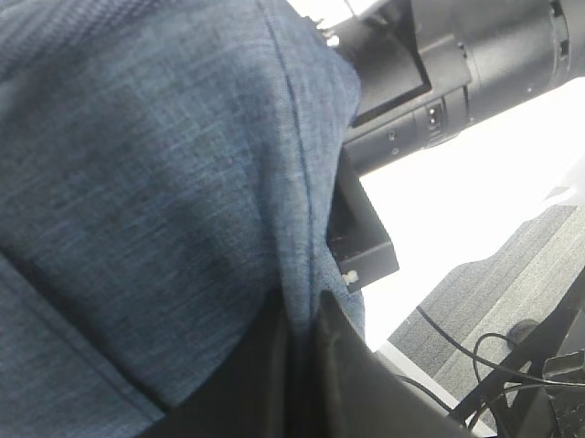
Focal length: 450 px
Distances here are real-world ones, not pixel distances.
The estimated distance from the spot at pixel (495, 328) to the spot at pixel (576, 309) is 102.7 cm.
The depth of the spot at pixel (500, 171) is 45.4 cm.
Comparing how far the spot at pixel (465, 411) and the spot at pixel (495, 328) are from the camera, the farther is the spot at pixel (495, 328).
Looking through the camera, the spot at pixel (469, 385) is about 135.9 cm away.
The distance from the camera to the spot at pixel (576, 309) is 46.5 cm.
Measured in 3D, the distance from the spot at pixel (504, 408) to the spot at pixel (580, 415) is 7.9 cm.
